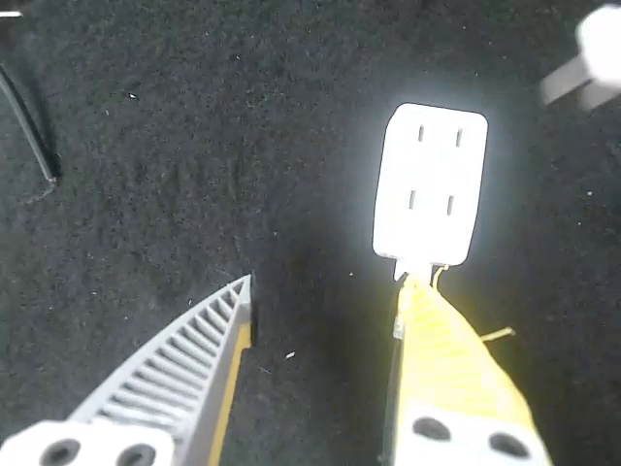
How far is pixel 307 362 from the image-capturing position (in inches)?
5.96

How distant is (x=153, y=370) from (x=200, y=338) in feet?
0.042

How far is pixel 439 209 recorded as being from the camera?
0.138 m

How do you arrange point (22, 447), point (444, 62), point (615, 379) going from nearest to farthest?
point (22, 447), point (615, 379), point (444, 62)

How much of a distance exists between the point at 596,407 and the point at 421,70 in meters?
0.133

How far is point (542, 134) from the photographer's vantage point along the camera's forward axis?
0.539 ft

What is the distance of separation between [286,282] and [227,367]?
0.061 m

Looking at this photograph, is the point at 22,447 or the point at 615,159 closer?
the point at 22,447

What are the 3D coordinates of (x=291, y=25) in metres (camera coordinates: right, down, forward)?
(-0.003, -0.080, 0.176)

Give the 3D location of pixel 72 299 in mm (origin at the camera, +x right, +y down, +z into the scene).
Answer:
(-81, 26, 158)

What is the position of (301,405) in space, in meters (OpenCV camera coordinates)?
(0.001, 0.060, 0.149)

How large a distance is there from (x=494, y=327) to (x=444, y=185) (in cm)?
5.3

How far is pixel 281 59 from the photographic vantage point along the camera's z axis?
173 mm

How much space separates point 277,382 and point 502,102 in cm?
13.2

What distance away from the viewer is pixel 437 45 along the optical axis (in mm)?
173

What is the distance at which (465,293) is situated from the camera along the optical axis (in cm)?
15.4

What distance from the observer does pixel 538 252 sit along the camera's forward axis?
0.512ft

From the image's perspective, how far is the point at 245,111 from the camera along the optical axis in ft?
0.556

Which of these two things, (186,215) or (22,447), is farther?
(186,215)

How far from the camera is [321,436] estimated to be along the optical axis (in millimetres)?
147

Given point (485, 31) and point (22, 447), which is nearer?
point (22, 447)

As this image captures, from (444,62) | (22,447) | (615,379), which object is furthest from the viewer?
(444,62)

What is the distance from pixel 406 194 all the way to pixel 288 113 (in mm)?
58
